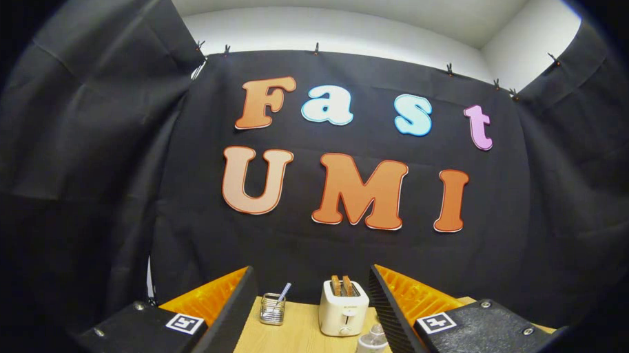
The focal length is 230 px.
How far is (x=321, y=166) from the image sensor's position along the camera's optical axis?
84.9 cm

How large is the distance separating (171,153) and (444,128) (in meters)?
1.269

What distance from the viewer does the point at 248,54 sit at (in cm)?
111.2

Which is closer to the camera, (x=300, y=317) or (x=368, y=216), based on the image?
(x=300, y=317)

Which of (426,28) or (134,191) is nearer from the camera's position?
(134,191)

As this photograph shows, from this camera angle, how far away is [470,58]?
1636 millimetres

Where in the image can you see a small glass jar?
[272,310]

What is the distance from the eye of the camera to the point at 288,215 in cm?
81.3

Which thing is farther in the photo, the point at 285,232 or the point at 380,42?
the point at 380,42

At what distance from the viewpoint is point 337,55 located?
107.2 centimetres

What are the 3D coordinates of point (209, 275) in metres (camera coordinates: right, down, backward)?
(-0.453, 0.491, -0.808)

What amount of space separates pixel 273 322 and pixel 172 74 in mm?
1277

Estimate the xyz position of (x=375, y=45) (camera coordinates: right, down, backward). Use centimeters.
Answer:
(53.4, -131.4, -159.8)

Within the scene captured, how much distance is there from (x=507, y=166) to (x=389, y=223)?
77.3 cm

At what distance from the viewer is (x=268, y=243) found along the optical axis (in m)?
0.802

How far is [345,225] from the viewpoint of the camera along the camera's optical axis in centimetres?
79.6

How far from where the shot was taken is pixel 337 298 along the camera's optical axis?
1.723 feet

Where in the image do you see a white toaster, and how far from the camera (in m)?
[342,308], 0.484 m

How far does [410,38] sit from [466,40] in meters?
0.865
